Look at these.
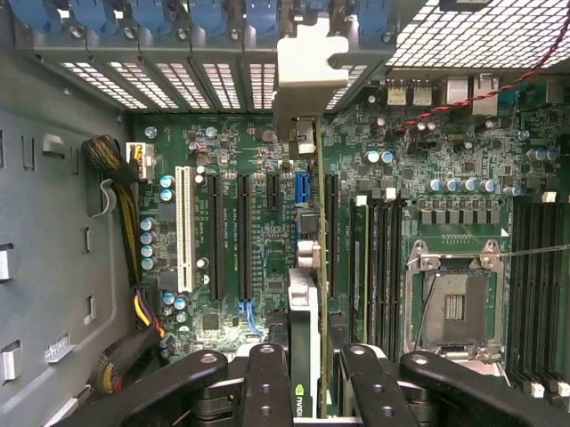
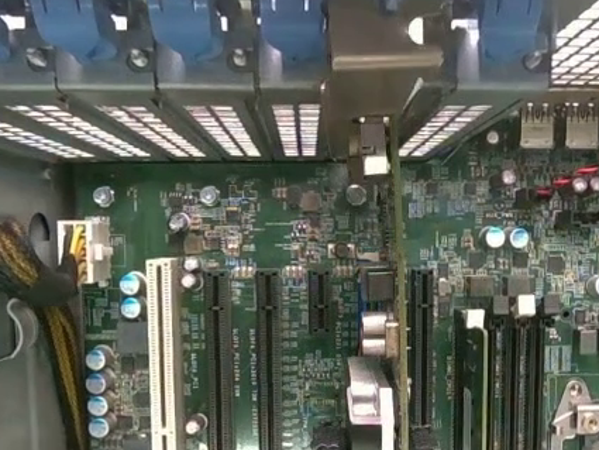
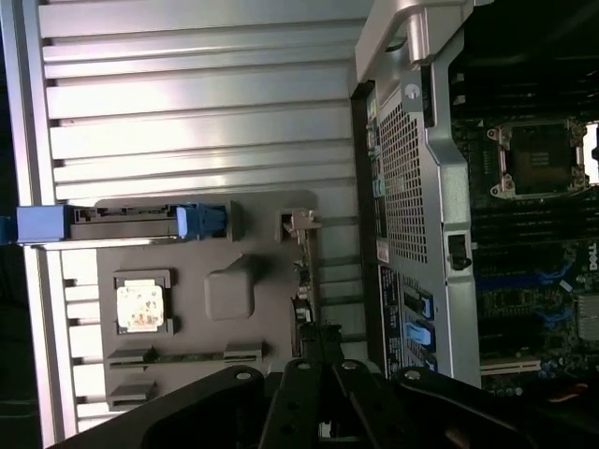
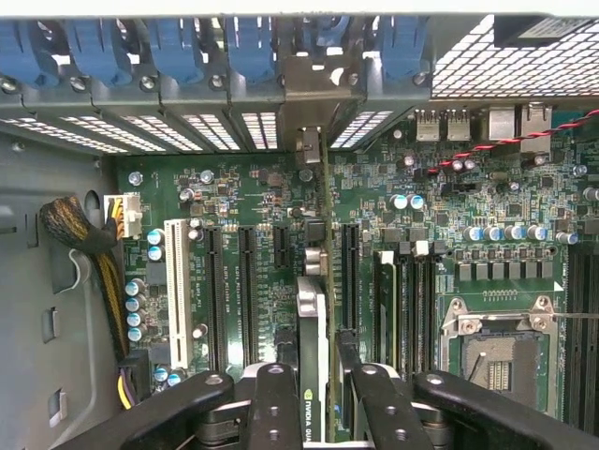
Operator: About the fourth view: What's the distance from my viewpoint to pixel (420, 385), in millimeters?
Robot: about 98 millimeters
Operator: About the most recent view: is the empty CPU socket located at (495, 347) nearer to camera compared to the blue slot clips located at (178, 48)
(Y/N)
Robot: N
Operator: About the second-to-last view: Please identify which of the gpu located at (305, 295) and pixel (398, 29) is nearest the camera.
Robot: pixel (398, 29)
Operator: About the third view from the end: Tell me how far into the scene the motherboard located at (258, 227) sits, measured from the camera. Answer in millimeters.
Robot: about 226 millimeters
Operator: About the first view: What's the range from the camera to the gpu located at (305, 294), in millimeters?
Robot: about 141 millimeters
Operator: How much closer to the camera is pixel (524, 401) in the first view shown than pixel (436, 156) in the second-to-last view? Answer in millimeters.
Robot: 127 millimeters
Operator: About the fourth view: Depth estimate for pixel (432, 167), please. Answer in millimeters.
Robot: about 206 millimeters
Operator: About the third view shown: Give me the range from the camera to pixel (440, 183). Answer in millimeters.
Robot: about 202 millimeters
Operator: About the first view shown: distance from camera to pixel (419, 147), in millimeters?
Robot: about 242 millimeters
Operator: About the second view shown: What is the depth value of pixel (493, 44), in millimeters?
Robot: about 109 millimeters
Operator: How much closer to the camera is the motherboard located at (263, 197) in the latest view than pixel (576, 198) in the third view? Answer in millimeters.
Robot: 135 millimeters
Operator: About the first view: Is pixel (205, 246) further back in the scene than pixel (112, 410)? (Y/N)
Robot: Y
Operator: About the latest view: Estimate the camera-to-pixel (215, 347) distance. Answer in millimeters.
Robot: about 223 millimeters
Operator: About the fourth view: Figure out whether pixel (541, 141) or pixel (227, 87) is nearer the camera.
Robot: pixel (227, 87)
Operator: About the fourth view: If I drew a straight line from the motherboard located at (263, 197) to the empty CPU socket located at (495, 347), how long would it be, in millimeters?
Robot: about 173 millimeters
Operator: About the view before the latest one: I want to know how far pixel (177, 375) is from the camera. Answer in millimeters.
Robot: about 359 millimeters
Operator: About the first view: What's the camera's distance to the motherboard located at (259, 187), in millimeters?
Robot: about 250 millimeters
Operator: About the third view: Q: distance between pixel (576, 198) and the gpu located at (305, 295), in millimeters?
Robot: about 285 millimeters
